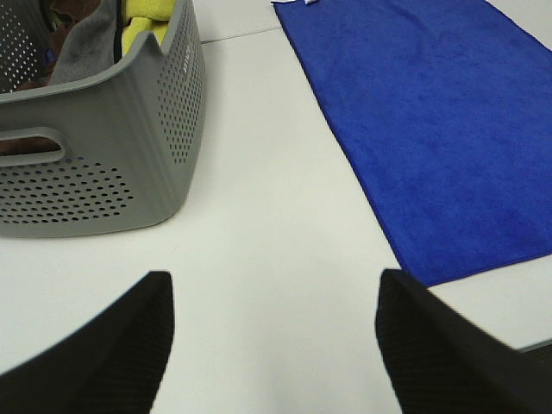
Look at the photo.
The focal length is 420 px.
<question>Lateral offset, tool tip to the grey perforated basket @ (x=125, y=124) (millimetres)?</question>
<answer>left 117 millimetres</answer>
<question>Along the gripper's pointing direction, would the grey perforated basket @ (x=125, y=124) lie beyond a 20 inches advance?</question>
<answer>no</answer>
